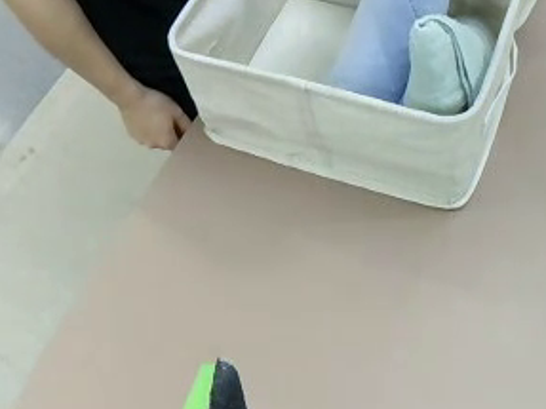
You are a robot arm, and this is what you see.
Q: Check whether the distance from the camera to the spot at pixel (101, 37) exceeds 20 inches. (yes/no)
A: Yes
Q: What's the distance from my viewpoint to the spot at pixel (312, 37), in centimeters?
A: 73.8 centimeters
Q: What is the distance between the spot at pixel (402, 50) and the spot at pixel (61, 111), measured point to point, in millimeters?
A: 1530 millimeters
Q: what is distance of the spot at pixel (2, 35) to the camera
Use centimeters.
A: 214.5 centimeters
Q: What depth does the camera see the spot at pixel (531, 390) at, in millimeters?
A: 534 millimeters
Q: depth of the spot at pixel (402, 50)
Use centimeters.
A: 58.3 centimeters
